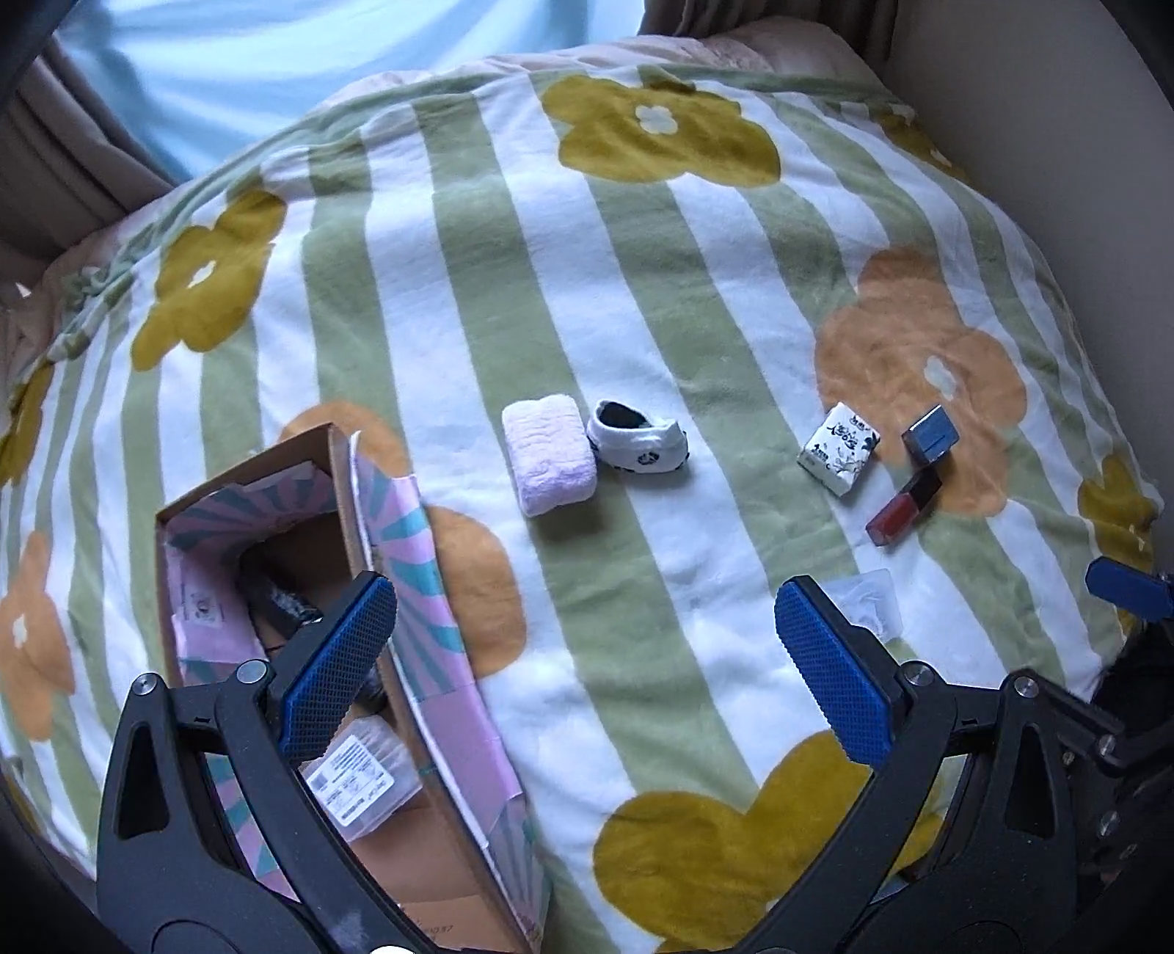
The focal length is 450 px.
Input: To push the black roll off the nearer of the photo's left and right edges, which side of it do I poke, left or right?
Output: Right
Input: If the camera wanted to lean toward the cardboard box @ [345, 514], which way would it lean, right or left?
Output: Left
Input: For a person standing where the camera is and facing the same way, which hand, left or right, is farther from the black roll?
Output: Right
